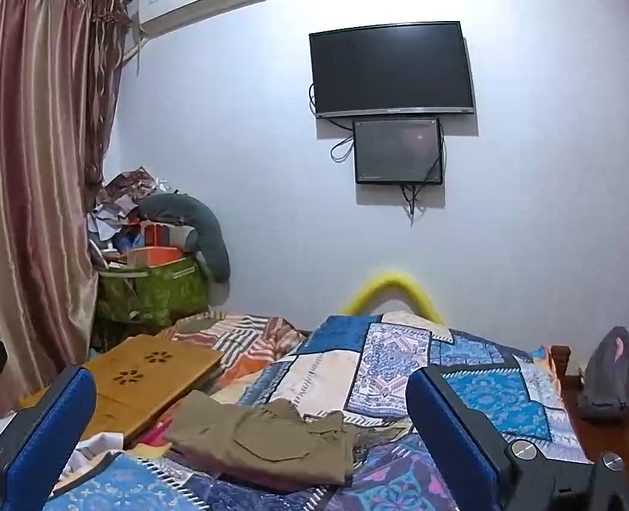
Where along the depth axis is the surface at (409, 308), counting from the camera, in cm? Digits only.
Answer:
172
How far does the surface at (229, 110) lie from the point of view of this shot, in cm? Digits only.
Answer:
184
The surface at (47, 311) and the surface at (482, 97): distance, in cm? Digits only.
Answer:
227
